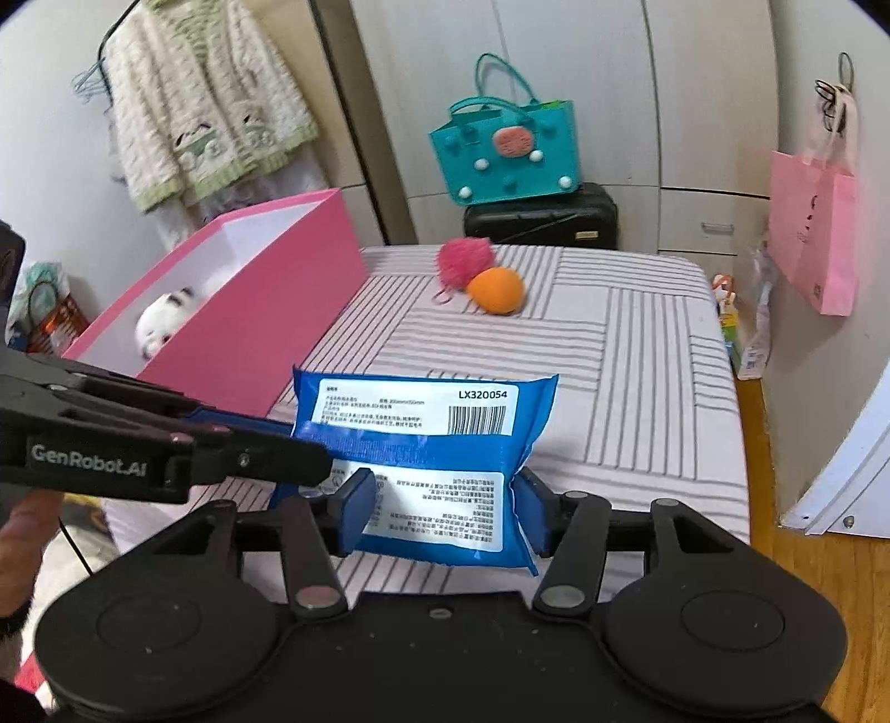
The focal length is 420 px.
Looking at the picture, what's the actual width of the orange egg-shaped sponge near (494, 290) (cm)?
5.4 cm

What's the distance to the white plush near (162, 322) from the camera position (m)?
About 0.350 m from the camera.

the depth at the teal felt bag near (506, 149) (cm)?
The camera is 76.4 cm from the teal felt bag near (506, 149).

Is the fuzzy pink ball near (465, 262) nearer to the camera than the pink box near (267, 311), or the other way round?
The pink box, by the look of it.

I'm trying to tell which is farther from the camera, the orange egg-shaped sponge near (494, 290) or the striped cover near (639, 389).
the orange egg-shaped sponge

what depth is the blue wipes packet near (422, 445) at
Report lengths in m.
Approximately 0.154 m.

